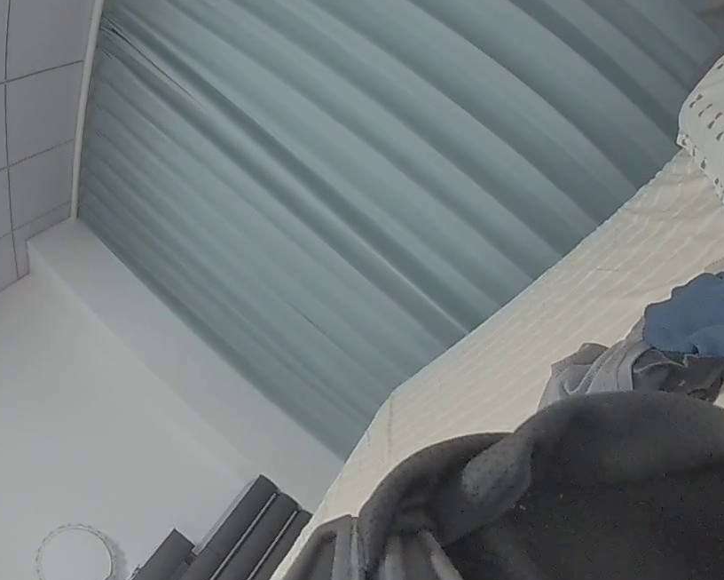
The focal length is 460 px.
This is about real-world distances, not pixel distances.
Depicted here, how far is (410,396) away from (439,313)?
20.69 inches

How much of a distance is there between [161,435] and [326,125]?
2443 millimetres

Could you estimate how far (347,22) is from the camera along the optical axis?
1.625 meters

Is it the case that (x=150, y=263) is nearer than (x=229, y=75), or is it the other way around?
(x=229, y=75)

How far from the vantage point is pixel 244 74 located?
195.1 cm

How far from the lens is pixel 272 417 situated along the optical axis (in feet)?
10.480

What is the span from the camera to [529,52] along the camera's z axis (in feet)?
4.637

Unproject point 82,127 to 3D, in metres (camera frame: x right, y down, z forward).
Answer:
(-1.852, -1.067, 2.646)

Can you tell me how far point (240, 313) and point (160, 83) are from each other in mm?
1467

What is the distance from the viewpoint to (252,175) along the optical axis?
224.7 centimetres

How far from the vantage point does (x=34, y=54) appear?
76.16 inches

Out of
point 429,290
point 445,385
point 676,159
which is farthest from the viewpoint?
point 429,290

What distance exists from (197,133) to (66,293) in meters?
1.725

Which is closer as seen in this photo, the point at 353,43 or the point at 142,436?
the point at 353,43

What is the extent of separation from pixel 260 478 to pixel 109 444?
1.079 meters

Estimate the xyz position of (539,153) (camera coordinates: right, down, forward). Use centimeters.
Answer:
(65.1, -49.6, 157.9)

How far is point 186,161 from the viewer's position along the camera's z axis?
240.6cm

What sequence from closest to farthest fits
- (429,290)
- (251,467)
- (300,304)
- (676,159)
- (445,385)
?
1. (676,159)
2. (445,385)
3. (429,290)
4. (300,304)
5. (251,467)

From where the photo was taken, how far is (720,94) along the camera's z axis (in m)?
0.794

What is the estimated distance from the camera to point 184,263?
114.40 inches

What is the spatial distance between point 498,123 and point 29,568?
3.495 meters

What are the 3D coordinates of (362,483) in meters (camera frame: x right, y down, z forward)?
(0.002, 0.635, 1.448)
